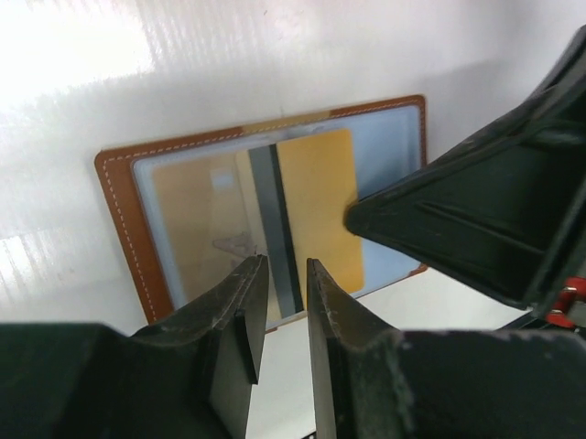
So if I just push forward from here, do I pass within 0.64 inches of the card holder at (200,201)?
no
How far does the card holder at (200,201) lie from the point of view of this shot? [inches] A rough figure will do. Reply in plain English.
About 6 inches from the camera.
